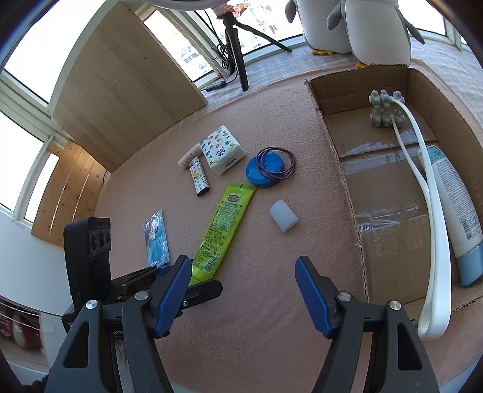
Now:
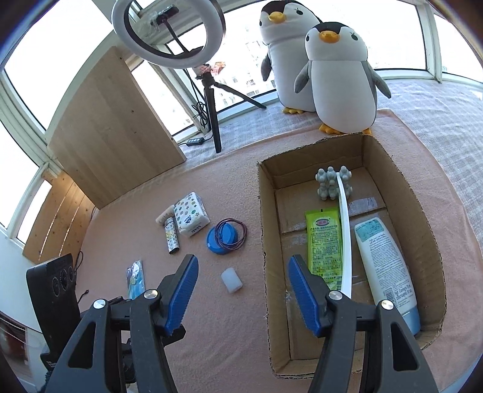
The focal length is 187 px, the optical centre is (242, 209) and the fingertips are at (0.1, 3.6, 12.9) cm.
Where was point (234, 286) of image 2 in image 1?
[288, 223]
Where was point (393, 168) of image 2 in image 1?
[442, 99]
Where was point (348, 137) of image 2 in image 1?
[394, 67]
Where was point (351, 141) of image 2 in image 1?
[397, 71]
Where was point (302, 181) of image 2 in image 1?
[349, 108]
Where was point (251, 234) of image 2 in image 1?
[300, 162]
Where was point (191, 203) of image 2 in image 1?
[223, 135]
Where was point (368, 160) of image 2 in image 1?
[412, 94]
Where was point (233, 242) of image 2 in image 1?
[280, 170]
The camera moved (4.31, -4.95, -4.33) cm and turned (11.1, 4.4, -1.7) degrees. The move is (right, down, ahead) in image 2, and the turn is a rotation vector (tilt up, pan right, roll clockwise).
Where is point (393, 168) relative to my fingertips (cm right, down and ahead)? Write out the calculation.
Match in image 1: (442, 99)
Lens distortion: too large to triangulate
Depth ≈ 16.2 cm
Right of the camera ≈ 17.8 cm
Down from the camera ≈ -4.9 cm
Offset = (right, down, depth) − fingertips = (17.8, -4.9, 16.2) − (0.1, 3.6, 12.9) = (17.7, -8.5, 3.3) cm
Would the fingertips close on that exact spot? no
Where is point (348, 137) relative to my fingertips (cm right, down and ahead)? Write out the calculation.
Match in image 1: (394, 67)
Lens distortion: too large to triangulate
Depth ≈ 21.0 cm
Right of the camera ≈ 14.4 cm
Down from the camera ≈ -9.8 cm
Offset = (right, down, depth) − fingertips = (14.4, -9.8, 21.0) − (0.1, 3.6, 12.9) = (14.3, -13.4, 8.1) cm
Would the fingertips close on that exact spot? no
